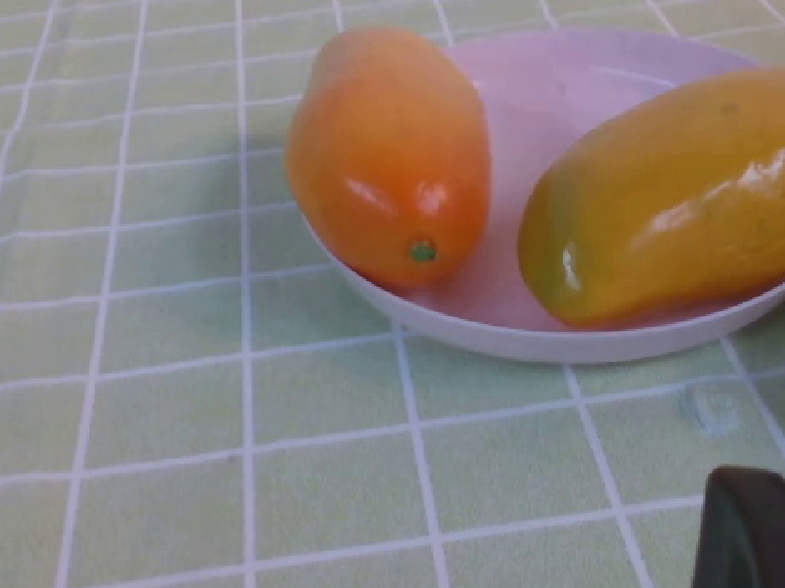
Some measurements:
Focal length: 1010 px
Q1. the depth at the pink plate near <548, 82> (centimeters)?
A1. 40.5

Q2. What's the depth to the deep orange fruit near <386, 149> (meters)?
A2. 0.286

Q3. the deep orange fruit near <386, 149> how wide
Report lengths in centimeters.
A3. 6.3

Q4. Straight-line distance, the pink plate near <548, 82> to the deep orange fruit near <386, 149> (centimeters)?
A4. 14.4

